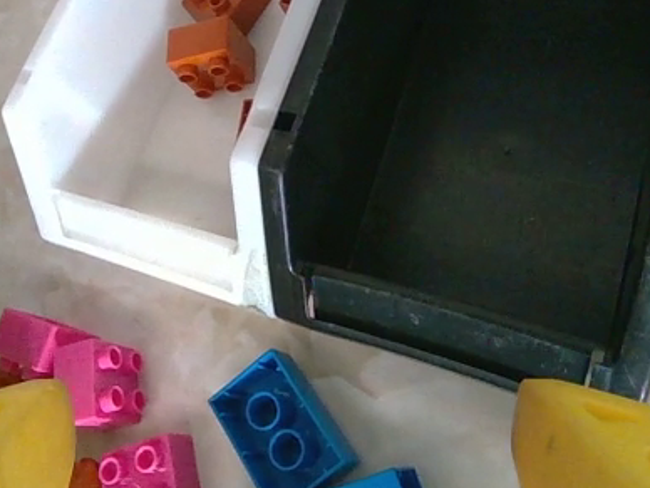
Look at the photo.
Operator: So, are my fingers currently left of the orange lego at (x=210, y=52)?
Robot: No
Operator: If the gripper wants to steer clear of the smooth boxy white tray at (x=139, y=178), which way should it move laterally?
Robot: right
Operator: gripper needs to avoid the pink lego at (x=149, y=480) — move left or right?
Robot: right
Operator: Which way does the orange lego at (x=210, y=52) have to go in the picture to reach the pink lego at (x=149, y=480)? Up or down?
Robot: down
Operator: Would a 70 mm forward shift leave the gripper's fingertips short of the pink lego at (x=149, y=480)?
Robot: Yes
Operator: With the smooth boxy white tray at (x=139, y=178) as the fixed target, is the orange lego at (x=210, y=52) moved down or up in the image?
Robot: down
